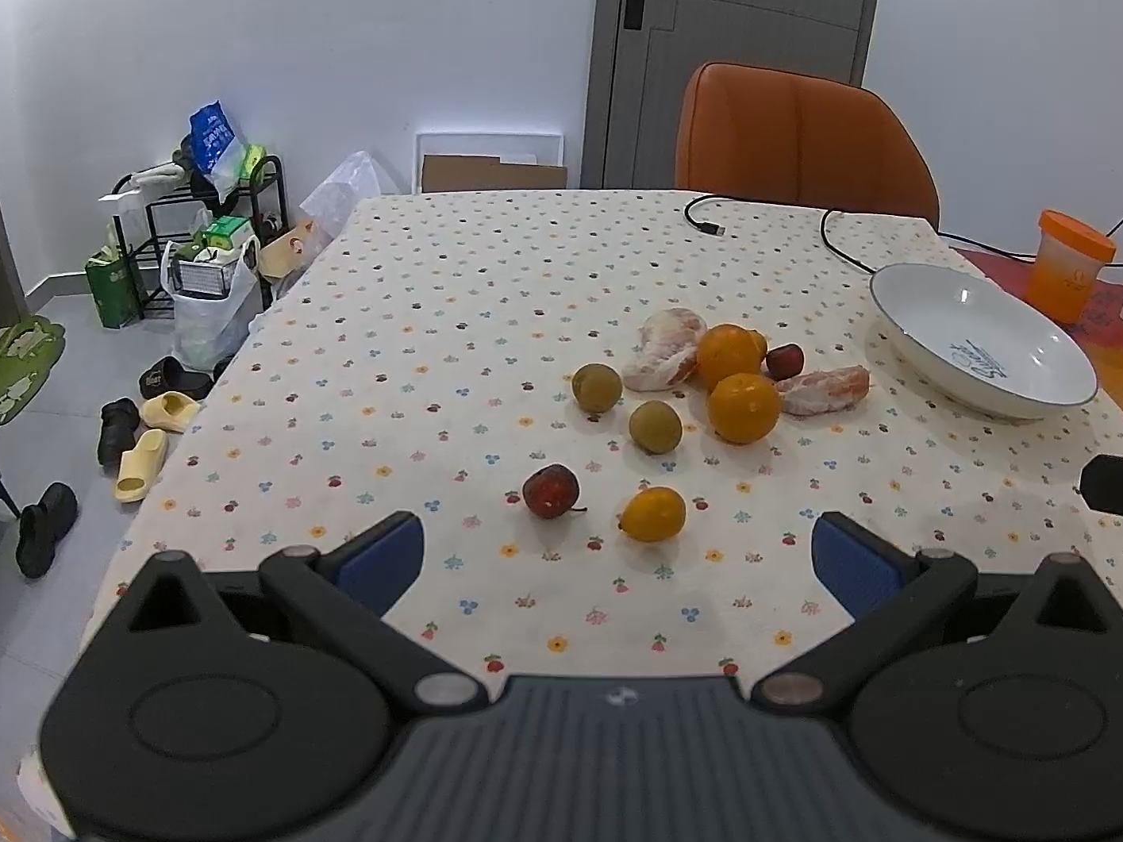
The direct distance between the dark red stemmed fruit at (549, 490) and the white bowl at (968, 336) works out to 396 mm.
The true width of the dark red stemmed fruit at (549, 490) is 25 mm.
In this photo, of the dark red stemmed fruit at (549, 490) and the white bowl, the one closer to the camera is the dark red stemmed fruit.
